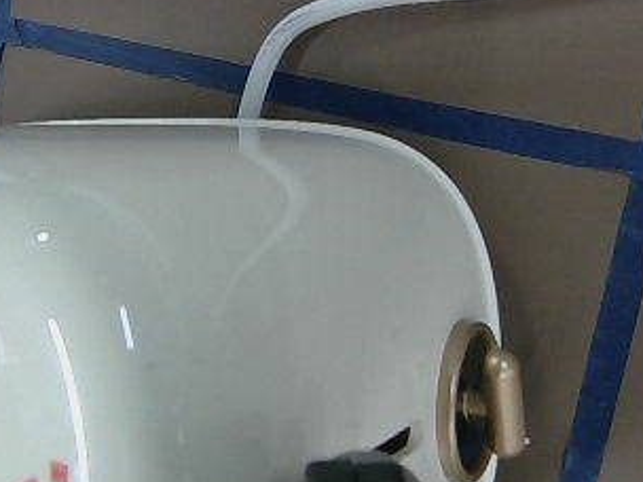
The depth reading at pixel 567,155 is 27 centimeters.
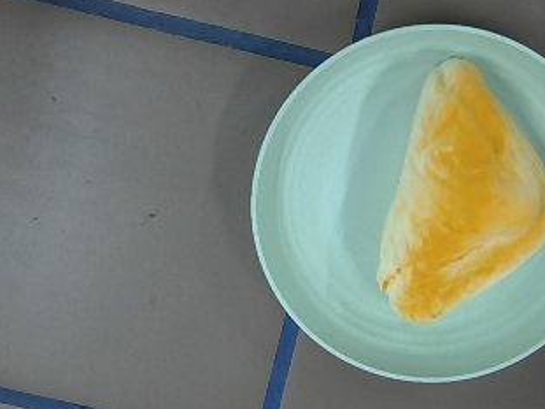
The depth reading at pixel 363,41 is 43 centimeters.
